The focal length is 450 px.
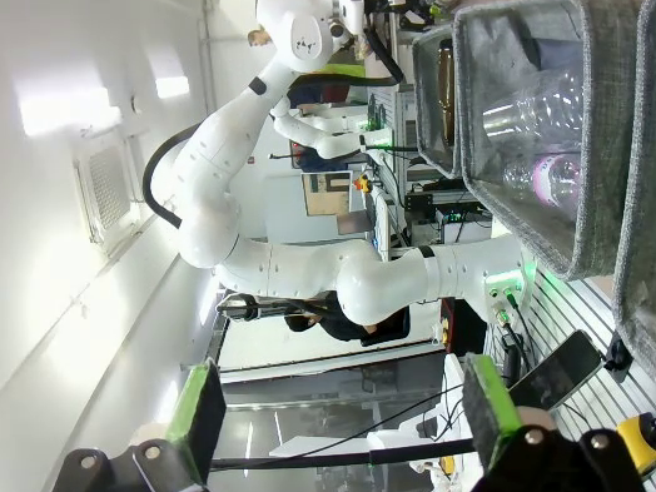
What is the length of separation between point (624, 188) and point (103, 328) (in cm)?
277.4

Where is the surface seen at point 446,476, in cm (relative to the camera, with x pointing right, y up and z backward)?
(36.2, -70.6, -123.3)

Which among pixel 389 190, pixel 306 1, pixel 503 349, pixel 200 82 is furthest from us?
pixel 200 82

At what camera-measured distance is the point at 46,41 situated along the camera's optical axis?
1.997m

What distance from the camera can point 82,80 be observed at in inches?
94.67

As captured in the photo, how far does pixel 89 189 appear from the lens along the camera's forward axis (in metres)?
2.444

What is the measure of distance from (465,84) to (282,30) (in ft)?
1.145

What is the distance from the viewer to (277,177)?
4445 mm

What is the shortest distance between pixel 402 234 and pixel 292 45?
186.5 cm

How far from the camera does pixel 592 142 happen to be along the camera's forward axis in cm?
26.3

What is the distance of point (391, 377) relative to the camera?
3428 mm

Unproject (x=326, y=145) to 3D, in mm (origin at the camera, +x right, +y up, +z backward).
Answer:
(-9, 471, -2093)

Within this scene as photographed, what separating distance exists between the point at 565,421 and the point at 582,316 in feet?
0.689

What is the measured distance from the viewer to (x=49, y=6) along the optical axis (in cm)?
197.6

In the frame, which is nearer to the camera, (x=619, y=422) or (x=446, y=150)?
(x=619, y=422)

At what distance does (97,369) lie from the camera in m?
2.345

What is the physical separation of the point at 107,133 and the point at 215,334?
6.318 ft

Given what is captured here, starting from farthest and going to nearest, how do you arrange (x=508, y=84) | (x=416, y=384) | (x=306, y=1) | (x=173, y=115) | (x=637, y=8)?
(x=173, y=115) > (x=416, y=384) > (x=306, y=1) > (x=508, y=84) > (x=637, y=8)

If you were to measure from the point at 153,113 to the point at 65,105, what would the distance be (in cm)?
129.9

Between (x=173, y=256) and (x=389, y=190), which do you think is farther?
(x=173, y=256)

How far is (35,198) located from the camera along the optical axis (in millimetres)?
1948

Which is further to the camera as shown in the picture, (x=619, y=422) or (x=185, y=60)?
(x=185, y=60)

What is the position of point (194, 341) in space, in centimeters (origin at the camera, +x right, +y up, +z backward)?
(-120.1, -85.6, -389.9)
